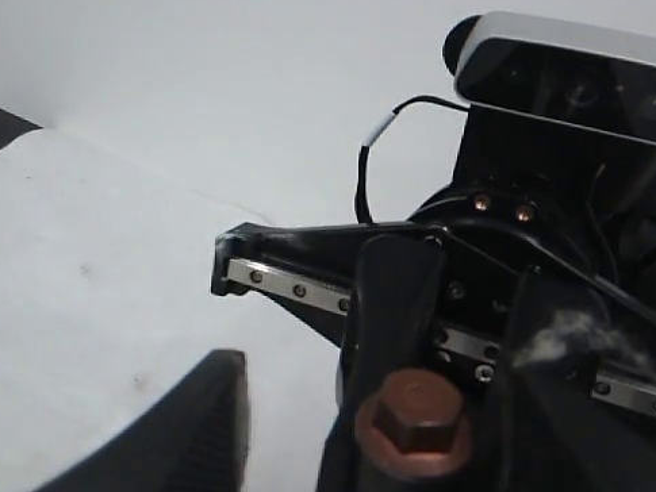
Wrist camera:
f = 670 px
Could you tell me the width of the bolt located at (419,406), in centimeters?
1.4 centimeters
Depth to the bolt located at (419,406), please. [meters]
0.111 meters
